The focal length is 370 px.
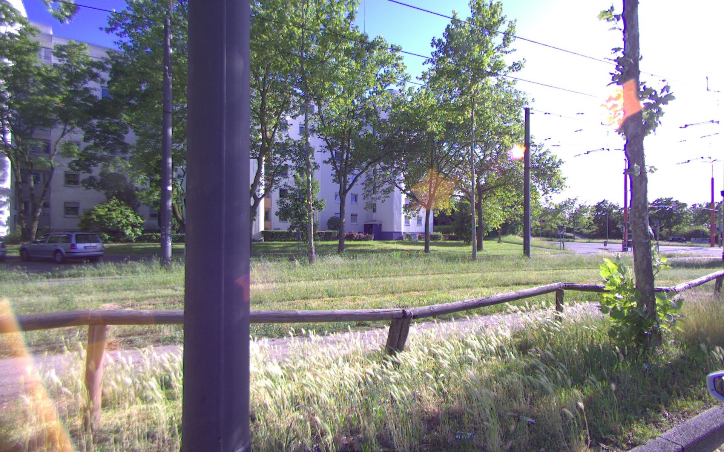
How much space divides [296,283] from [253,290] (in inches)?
62.5

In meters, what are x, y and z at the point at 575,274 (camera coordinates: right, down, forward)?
(7.05, 1.46, 12.41)

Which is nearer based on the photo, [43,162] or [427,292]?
[427,292]

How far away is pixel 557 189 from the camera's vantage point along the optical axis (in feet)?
109

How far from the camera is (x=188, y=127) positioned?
1793 mm

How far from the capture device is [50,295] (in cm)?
730

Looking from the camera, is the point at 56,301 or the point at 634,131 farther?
the point at 56,301

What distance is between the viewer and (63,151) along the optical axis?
29.0 m

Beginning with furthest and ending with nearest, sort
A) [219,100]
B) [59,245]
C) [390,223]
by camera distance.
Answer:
[390,223] → [59,245] → [219,100]

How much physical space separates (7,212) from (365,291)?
1417 inches

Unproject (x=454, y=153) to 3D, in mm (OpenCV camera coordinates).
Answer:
(7410, -5984, 30616)

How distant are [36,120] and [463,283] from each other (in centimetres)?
3359

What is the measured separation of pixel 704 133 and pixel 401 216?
4169cm

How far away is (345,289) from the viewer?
8.51 meters

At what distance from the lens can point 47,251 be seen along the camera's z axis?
57.8 feet

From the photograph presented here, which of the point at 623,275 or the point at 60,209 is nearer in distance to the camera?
the point at 623,275

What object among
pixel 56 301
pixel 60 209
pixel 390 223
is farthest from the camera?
pixel 390 223

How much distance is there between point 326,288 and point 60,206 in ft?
124

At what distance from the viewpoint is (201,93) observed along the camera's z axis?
1.81m

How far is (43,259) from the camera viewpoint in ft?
58.6

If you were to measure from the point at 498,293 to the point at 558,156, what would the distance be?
28.8m

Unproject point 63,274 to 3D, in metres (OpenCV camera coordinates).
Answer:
(-8.93, 1.30, 11.03)

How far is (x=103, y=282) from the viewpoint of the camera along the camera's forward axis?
9.18 metres
